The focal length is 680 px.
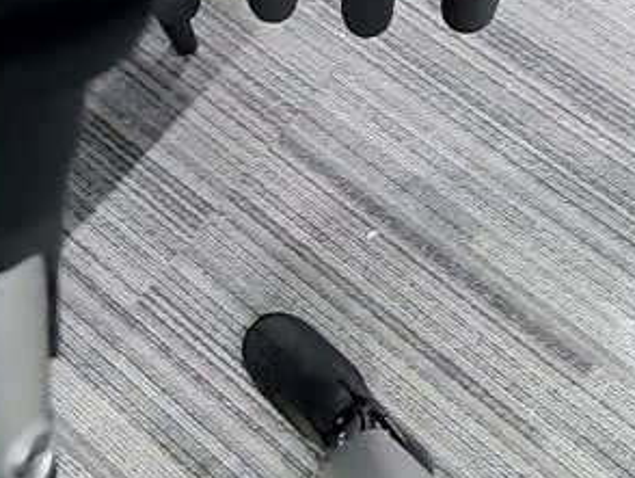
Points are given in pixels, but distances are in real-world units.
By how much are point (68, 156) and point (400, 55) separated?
23.18 inches

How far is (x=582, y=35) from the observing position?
629 millimetres

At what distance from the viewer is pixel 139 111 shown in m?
0.618

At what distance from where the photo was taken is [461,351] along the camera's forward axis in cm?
57.1

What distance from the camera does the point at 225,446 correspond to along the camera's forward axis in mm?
560

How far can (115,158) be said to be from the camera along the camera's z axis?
23.98 inches

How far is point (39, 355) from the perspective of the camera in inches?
3.16

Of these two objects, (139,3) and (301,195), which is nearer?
(139,3)

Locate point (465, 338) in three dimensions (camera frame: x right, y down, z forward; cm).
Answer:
(12.1, 8.0, 57.3)

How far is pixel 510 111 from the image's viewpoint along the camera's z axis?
0.614m

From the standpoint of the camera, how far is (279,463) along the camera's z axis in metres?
0.557

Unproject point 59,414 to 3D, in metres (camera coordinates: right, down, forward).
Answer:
(-0.207, 0.138, 0.566)

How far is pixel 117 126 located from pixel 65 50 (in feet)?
1.920

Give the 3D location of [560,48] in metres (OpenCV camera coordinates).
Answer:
(0.227, -0.178, 0.626)

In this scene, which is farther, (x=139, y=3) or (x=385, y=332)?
(x=385, y=332)

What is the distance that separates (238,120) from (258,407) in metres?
0.249

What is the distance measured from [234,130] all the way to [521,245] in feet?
0.891

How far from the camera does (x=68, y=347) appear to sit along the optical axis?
57.6 centimetres

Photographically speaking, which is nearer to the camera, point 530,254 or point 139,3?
point 139,3

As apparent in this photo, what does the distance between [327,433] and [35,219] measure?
1.600 feet

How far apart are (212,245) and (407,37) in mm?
265
